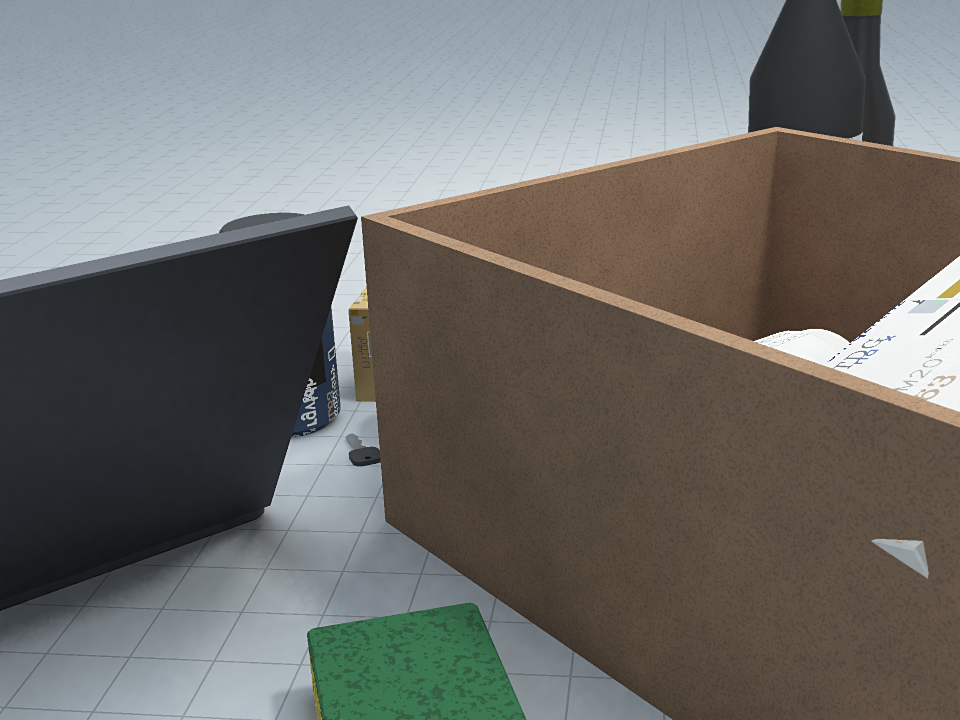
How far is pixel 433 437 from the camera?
61.9cm

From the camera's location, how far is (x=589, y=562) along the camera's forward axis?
537mm

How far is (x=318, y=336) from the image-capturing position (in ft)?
1.940

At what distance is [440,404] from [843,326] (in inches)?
11.50

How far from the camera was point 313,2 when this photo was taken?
3.550m

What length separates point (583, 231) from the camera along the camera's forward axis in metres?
0.700

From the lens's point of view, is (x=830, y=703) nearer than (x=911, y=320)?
Yes

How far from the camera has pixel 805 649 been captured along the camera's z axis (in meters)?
0.442

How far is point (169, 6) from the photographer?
143.03 inches

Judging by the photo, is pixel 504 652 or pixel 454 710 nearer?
pixel 454 710

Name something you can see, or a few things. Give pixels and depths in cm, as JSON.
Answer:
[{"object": "key", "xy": [362, 452], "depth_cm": 76.1}]

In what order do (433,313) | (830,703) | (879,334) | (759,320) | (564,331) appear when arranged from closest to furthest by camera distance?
(830,703) < (564,331) < (879,334) < (433,313) < (759,320)

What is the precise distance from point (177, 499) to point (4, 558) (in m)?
0.086

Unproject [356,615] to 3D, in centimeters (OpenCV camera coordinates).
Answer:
(-5.9, 12.1, 59.9)

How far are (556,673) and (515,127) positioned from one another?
1.244 m

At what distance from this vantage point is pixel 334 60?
94.94 inches

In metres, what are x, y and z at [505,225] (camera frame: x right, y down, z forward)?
(0.013, -0.071, 0.667)

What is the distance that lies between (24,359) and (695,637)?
0.922ft
